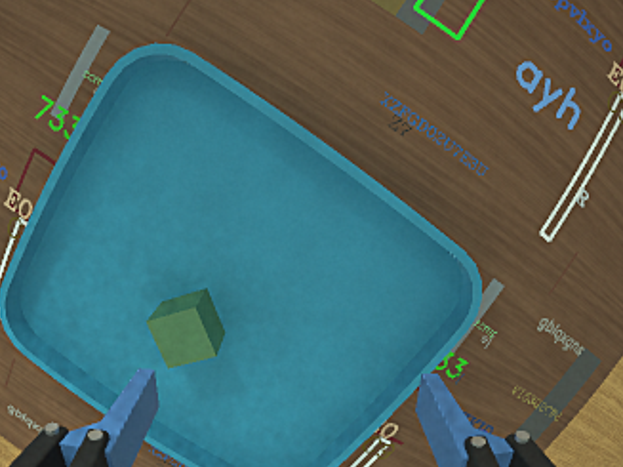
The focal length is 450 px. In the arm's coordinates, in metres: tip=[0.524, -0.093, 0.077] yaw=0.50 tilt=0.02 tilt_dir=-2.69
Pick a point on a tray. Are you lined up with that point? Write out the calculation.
Tray: pixel (267, 267)
Going straight down, the gripper lands at: (294, 271)
Offset right in the image ≈ -0.019 m
Offset up in the image ≈ 0.002 m
Image right, in the arm's axes = (cos(yaw), sin(yaw)) = (cos(0.50), sin(0.50)) = (0.878, 0.479)
Image up, in the arm's axes = (-sin(yaw), cos(yaw)) = (-0.479, 0.878)
Move = offset right · image right + offset up · image up = -0.019 · (0.878, 0.479) + 0.002 · (-0.479, 0.878) = (-0.018, -0.007) m
Target = tip + move = (0.524, -0.093) + (-0.018, -0.007) = (0.506, -0.100) m
Distance to move = √((-0.018)² + (-0.007)²) = 0.019 m
Lined up (within 0.02 m)? 0.019 < 0.02, so yes
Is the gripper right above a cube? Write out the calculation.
Cube: pixel (187, 328)
Going straight down, the gripper lands at: (294, 271)
Offset right in the image ≈ -0.069 m
Offset up in the image ≈ -0.030 m
Image right, in the arm's axes = (cos(yaw), sin(yaw)) = (cos(0.50), sin(0.50)) = (0.878, 0.479)
Image up, in the arm's axes = (-sin(yaw), cos(yaw)) = (-0.479, 0.878)
Move = offset right · image right + offset up · image up = -0.069 · (0.878, 0.479) + (-0.030) · (-0.479, 0.878) = (-0.046, -0.059) m
Target = tip + move = (0.524, -0.093) + (-0.046, -0.059) = (0.478, -0.152) m
Distance to move = √((-0.046)² + (-0.059)²) = 0.075 m
Lined up (within 0.02 m)? 0.075 ≥ 0.02, so no
